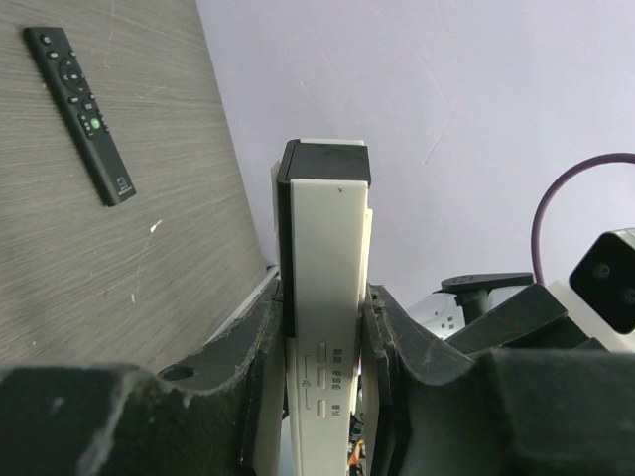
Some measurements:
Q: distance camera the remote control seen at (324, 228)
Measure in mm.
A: Approximately 102mm.
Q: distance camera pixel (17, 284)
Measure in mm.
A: Approximately 303mm.
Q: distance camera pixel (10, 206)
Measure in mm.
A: Approximately 308mm.
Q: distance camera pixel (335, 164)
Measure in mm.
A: Approximately 103mm.
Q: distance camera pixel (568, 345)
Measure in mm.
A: Approximately 203mm.
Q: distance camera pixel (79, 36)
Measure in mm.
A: Approximately 408mm.
